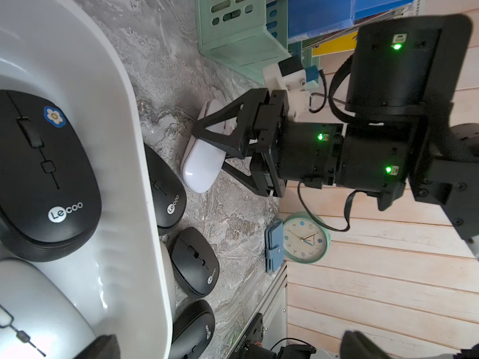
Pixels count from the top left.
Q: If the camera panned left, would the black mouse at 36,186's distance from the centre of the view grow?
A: No.
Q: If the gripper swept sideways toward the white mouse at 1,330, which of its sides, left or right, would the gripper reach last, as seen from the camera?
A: Left.
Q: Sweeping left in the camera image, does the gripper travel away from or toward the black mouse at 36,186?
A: Toward.
